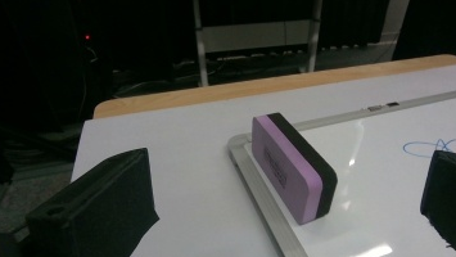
### If a spotlight crossed the photo starting at the left edge, would it light the eraser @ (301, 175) after or before lighting the centre?
A. after
B. before
A

### If every pixel's y were replaced by height minus y, which side would the eraser land on, left or right?
A. left
B. right
B

